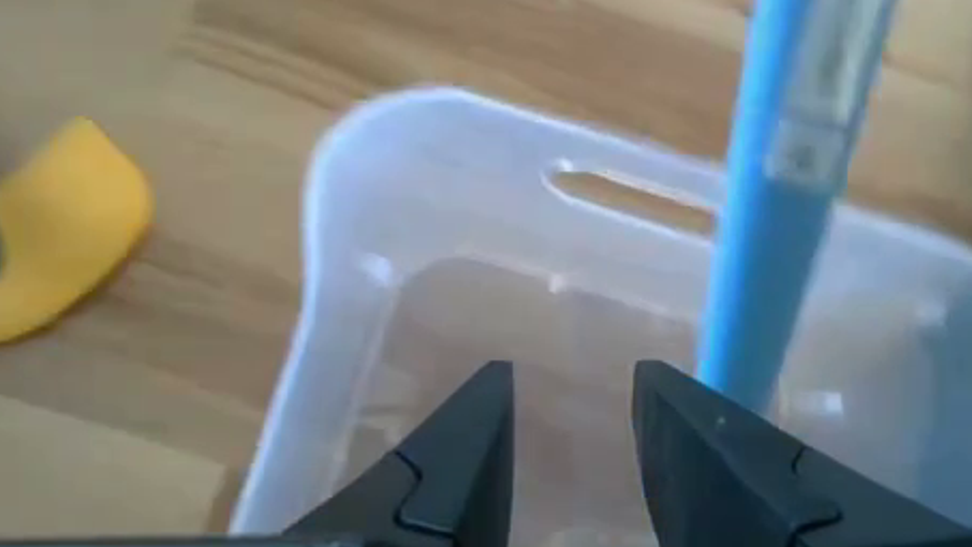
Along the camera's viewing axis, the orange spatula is 19.4 cm out.
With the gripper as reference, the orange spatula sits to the left.
